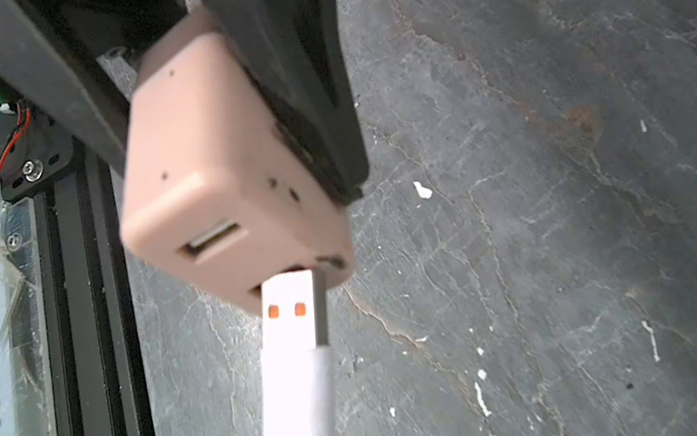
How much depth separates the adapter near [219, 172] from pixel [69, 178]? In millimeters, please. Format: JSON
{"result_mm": 289}
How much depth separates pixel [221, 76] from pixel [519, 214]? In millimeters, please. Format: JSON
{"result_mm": 183}
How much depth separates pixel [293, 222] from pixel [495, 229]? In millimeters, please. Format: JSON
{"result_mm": 185}
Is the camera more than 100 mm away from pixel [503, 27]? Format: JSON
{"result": true}
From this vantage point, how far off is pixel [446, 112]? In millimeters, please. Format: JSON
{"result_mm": 296}
